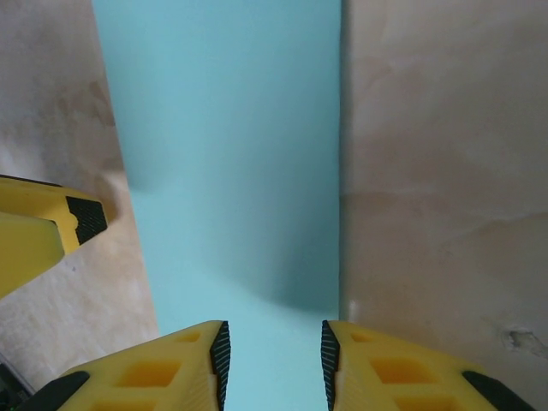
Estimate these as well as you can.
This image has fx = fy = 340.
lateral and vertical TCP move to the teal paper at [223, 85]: left 0.02 m / up 0.06 m
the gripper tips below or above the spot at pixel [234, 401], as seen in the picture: above
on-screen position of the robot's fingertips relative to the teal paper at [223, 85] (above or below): below
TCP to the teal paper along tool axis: 0.05 m
